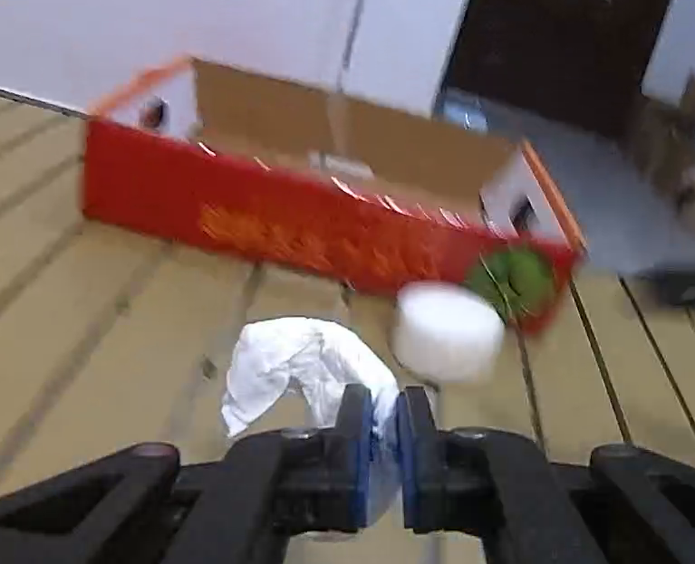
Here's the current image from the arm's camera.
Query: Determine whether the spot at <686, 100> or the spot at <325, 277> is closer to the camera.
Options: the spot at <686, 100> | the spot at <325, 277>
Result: the spot at <325, 277>
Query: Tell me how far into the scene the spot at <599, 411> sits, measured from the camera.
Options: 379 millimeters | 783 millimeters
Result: 379 millimeters
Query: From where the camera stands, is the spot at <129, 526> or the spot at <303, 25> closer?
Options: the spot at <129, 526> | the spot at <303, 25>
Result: the spot at <129, 526>
